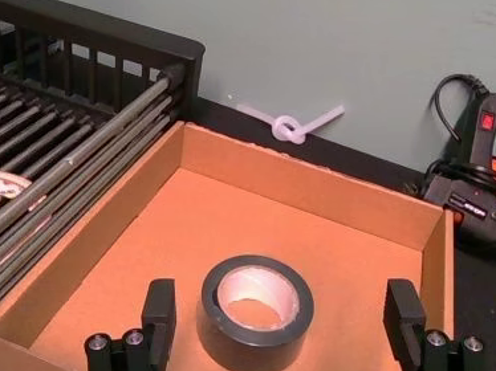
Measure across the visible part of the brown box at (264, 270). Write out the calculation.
Physical size ~ 22.8 cm
Opposite edges: (27, 275), (453, 267)
Size in pixels = sqrt((453 - 27)**2 + (275 - 267)**2) = 426 px
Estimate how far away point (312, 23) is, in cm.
42.8
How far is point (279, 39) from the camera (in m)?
0.445
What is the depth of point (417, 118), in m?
0.433
